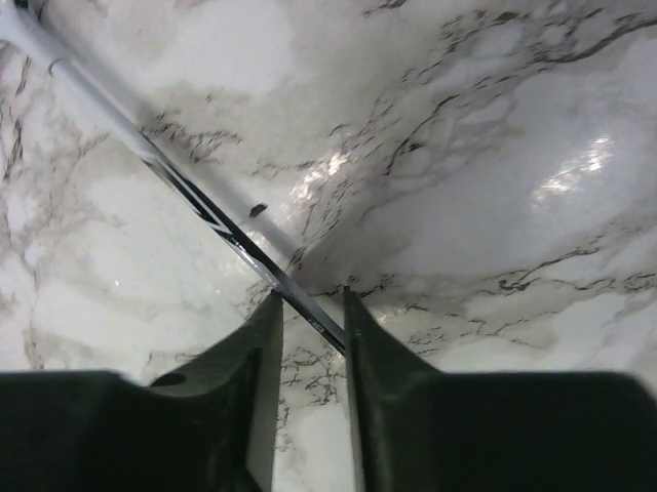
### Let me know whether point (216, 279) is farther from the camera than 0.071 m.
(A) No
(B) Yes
(B) Yes

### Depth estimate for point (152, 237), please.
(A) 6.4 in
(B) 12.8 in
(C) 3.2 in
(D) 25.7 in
(A) 6.4 in

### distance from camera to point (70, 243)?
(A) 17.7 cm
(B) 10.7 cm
(A) 17.7 cm

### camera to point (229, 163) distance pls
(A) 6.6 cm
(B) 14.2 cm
(B) 14.2 cm

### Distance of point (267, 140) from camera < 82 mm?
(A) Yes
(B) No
(B) No

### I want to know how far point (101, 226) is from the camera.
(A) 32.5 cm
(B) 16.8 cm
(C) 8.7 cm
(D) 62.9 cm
(B) 16.8 cm

